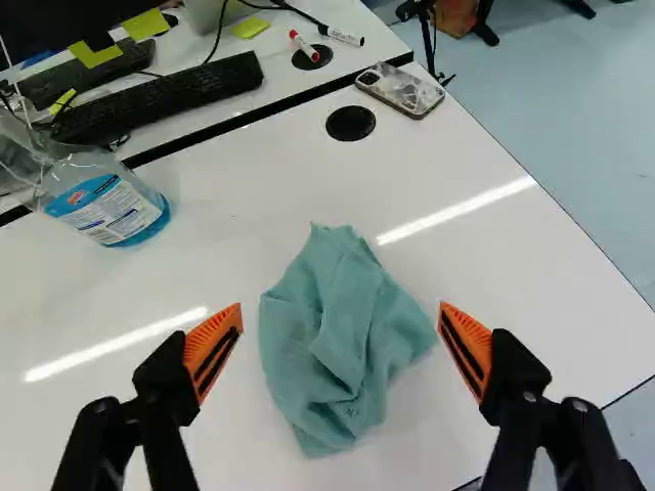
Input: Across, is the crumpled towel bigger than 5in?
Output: yes
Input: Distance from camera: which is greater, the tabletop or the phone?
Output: the phone
